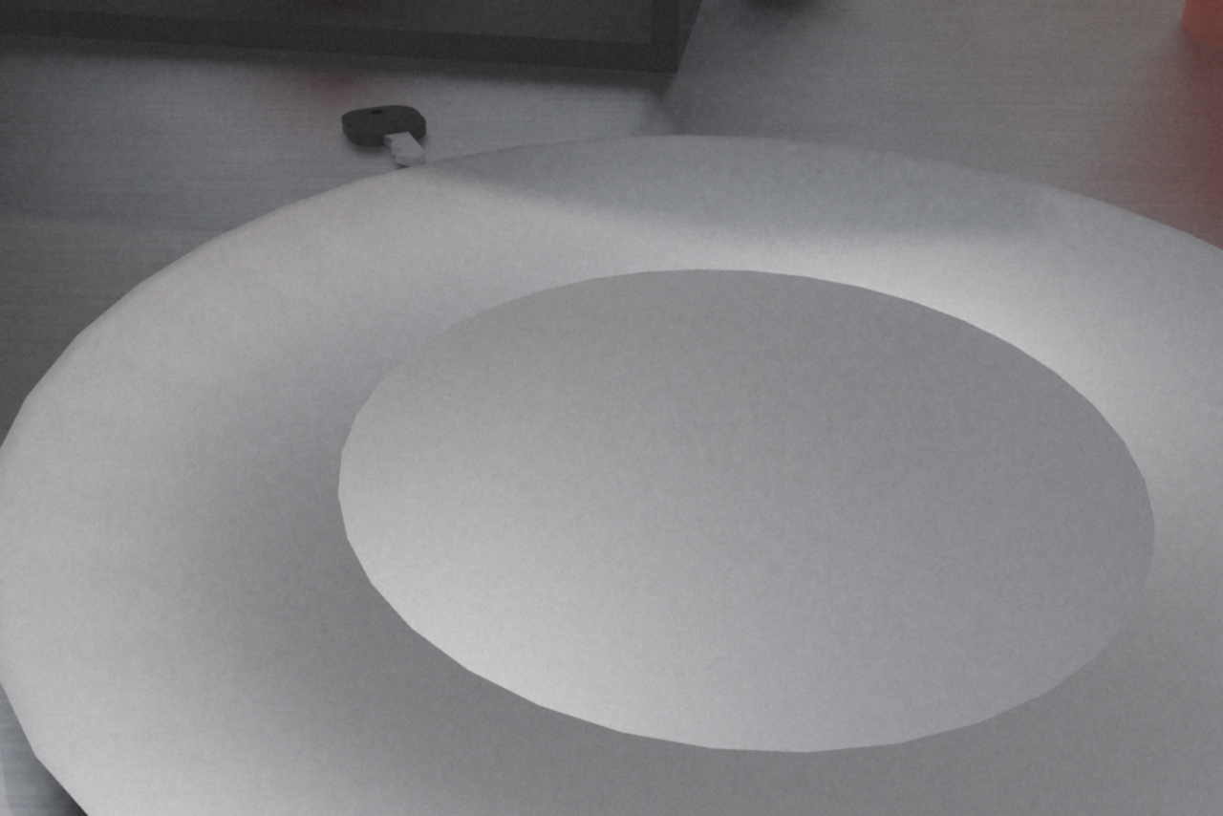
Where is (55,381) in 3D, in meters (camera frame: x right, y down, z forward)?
(-0.097, -0.005, 0.214)

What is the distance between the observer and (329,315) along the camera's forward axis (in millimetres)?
249

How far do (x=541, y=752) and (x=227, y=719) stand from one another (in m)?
0.040

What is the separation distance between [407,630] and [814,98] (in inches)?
10.48

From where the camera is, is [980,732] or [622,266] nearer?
[980,732]

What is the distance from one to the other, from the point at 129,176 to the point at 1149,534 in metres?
0.269

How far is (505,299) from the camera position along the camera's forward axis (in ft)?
0.877

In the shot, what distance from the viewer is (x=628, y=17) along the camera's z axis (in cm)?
43.4

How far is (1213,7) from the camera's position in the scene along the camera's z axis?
0.442 metres

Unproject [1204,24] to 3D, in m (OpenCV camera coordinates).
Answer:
(0.216, -0.140, 0.448)

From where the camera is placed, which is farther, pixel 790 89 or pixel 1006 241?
pixel 790 89

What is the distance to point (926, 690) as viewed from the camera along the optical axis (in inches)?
6.78

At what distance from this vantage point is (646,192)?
0.298 m

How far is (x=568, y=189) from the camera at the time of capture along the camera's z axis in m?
0.297

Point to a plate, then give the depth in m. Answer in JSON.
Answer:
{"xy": [635, 500], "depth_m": 0.208}

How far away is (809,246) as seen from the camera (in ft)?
0.933

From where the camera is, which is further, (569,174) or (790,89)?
(790,89)

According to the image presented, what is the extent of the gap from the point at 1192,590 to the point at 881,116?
22.6 centimetres
